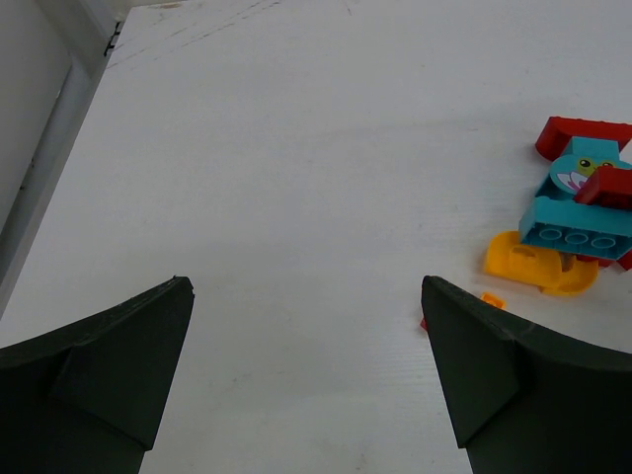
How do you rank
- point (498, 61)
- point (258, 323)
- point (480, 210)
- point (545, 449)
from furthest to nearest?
point (498, 61) → point (480, 210) → point (258, 323) → point (545, 449)

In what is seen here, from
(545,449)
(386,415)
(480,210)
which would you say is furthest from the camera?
(480,210)

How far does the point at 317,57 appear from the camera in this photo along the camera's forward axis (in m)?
0.417

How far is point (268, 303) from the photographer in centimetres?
28.5

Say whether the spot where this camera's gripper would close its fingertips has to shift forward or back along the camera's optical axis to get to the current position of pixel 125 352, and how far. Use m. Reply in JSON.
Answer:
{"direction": "back", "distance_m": 0.047}

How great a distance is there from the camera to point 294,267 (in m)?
0.298

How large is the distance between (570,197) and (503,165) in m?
0.067

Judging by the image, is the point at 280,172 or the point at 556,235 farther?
the point at 280,172

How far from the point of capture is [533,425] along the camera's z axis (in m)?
0.072

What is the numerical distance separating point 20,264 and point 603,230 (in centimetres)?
45.2

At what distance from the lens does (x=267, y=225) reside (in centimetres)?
31.9

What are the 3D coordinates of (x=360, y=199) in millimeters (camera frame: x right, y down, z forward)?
(35, -35, 322)

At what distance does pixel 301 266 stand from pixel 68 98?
46.2 cm

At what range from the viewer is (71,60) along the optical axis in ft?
1.822

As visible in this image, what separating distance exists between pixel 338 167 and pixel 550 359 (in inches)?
11.34

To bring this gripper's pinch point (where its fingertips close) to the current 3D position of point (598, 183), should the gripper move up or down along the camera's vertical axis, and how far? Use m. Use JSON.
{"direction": "up", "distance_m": 0.053}

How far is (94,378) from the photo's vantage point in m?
0.088

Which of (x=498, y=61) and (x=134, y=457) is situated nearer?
(x=134, y=457)

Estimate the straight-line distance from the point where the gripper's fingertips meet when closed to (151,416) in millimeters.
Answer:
67

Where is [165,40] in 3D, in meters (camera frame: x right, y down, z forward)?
(-0.185, -0.243, 0.461)

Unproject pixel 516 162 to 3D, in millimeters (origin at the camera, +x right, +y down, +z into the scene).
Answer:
(168, -68, 325)

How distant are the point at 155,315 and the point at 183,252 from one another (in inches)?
8.04

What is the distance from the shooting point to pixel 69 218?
1.126 ft

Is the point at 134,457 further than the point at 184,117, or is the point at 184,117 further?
the point at 184,117

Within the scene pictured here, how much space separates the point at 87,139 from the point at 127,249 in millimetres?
152

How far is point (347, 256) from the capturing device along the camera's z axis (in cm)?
29.8

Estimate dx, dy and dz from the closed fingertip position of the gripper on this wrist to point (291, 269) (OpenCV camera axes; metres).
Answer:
(-0.015, 0.004, 0.148)
